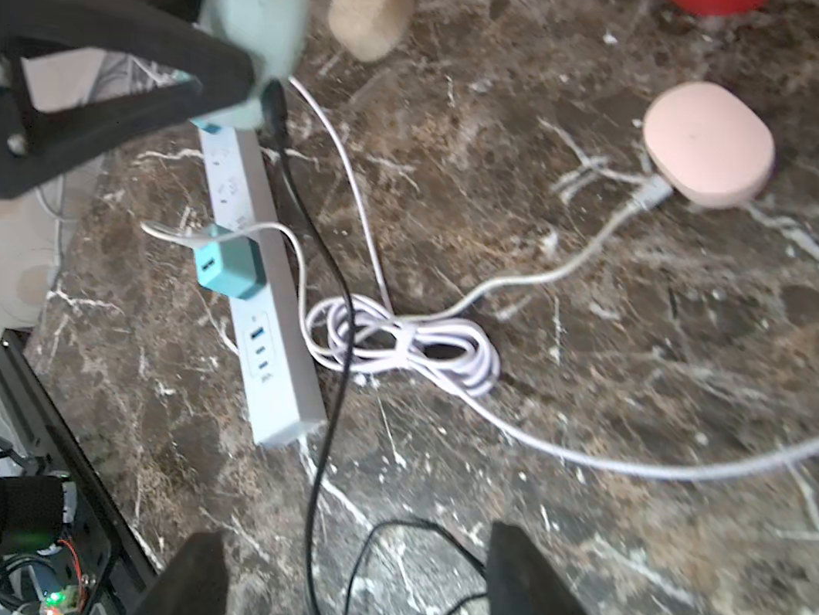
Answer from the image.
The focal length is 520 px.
<question>If you index the photo as a matrix with rows counted from the top, does the power strip sit in a later row than the teal adapter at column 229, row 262?
A: yes
B: no</question>
<answer>A</answer>
<question>Taking rightward in the camera view as positive, is the sideways position of the teal adapter minus that of the gripper negative or positive?
A: positive
B: negative</question>
<answer>B</answer>
